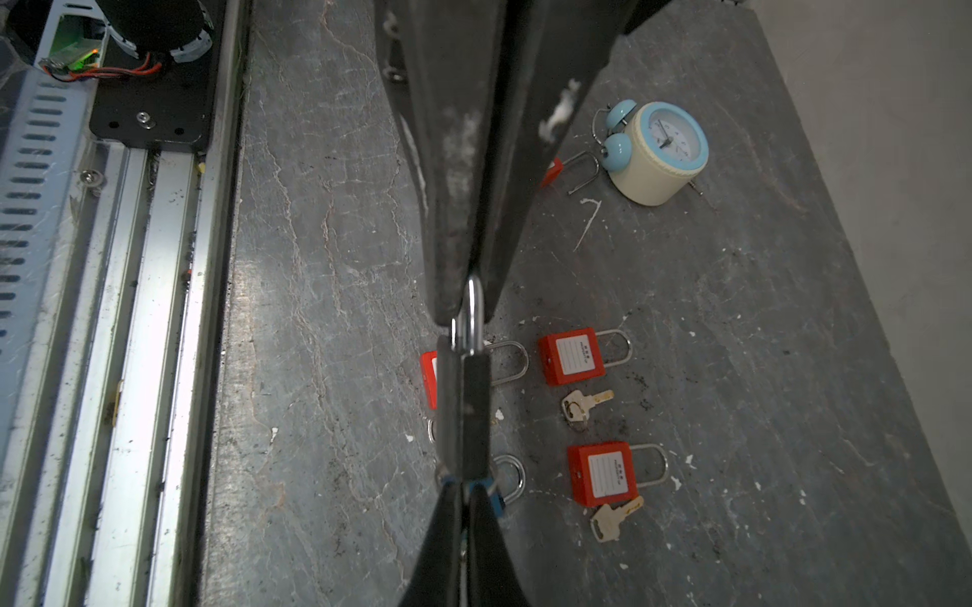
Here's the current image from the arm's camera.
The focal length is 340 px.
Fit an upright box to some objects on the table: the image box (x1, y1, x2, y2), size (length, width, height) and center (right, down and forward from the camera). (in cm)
1. red padlock: [538, 327, 633, 386], [7.1, 3.8, 2.0], [8.1, 4.0, 29.9] cm

